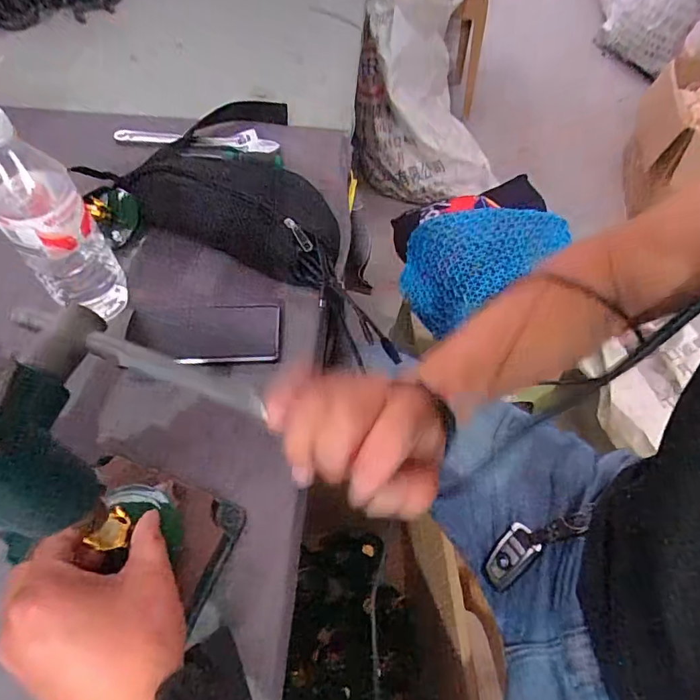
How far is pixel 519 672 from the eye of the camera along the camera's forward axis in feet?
1.588

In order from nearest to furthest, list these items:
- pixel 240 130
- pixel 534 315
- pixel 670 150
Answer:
pixel 534 315 < pixel 240 130 < pixel 670 150

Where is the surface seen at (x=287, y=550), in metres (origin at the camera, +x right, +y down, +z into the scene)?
(-0.053, 0.172, 0.430)

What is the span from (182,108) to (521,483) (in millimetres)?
1116

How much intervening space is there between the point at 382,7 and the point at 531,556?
1371mm

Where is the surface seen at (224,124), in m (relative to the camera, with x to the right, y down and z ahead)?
(-0.198, -0.359, 0.736)

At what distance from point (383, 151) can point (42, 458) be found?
53.90 inches

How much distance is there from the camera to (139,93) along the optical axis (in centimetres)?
109.3

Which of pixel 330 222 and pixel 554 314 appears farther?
pixel 330 222

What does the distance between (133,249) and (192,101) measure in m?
0.679

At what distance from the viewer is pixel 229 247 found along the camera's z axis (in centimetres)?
60.6

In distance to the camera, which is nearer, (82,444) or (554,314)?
(554,314)

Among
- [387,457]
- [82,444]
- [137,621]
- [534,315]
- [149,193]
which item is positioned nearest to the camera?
[387,457]

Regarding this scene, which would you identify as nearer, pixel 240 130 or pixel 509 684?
pixel 509 684

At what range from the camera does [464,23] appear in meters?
1.684

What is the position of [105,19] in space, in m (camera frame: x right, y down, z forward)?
(-0.529, -0.721, 1.007)

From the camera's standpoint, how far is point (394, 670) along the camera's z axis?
3.002 ft

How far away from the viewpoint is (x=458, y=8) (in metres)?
1.520

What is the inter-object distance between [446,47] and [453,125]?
362 mm

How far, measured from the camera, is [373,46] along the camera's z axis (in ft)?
4.127

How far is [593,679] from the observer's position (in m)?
0.398

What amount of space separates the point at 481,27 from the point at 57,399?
2.297 meters

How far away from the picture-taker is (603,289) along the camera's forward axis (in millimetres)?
398
